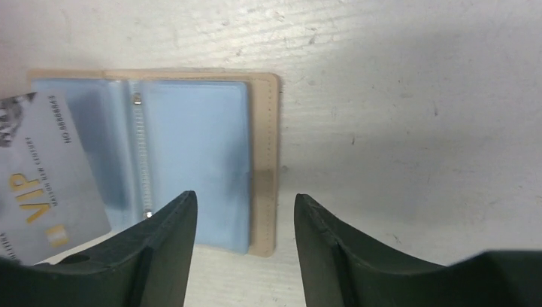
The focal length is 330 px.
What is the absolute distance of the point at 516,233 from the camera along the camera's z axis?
16.1cm

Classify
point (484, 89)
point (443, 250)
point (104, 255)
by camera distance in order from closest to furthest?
point (104, 255)
point (484, 89)
point (443, 250)

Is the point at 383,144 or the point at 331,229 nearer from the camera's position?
the point at 331,229

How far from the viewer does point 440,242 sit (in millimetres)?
170

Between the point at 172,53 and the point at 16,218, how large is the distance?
0.115 meters

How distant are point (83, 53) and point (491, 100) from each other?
0.211 meters

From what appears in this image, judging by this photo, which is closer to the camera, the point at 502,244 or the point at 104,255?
the point at 104,255

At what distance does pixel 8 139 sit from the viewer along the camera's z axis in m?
0.146

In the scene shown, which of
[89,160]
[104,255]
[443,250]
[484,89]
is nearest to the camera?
[104,255]

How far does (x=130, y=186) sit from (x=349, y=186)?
13.2 centimetres

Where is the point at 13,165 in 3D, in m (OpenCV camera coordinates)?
(-0.125, 0.006, 0.149)

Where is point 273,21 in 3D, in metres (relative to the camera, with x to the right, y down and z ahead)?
(0.001, -0.063, 0.157)

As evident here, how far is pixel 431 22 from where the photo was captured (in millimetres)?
144

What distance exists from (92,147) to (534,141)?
0.765ft

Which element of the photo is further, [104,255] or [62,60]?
[62,60]

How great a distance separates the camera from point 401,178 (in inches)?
6.51

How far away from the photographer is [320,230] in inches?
3.81

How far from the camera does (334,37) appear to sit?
0.504ft

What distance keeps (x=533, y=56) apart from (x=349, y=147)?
0.268ft

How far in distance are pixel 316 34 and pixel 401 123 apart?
0.190 feet

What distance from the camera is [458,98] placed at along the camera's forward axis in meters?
0.150

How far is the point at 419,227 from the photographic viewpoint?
17.0cm

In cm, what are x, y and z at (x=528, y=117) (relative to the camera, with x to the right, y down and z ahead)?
(11.1, -1.6, 14.6)
